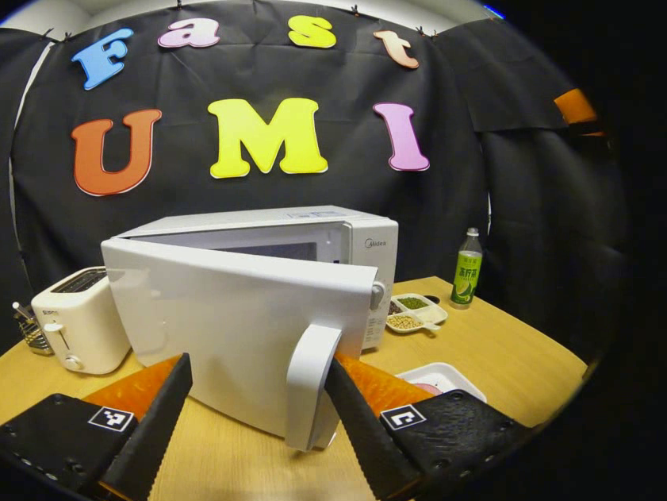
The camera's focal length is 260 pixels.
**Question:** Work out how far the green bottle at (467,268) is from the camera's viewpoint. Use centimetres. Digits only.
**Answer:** 55.1

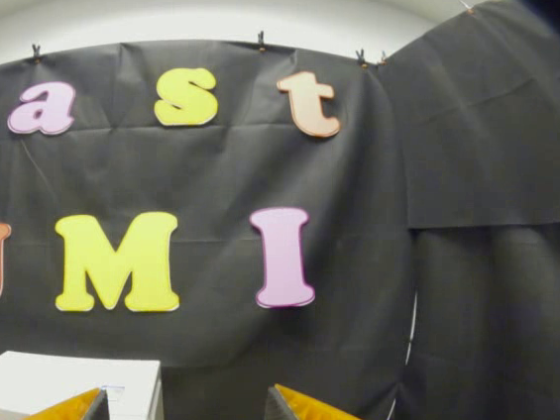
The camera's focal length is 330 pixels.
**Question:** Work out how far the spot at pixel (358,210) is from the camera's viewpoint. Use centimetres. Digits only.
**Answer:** 97.9

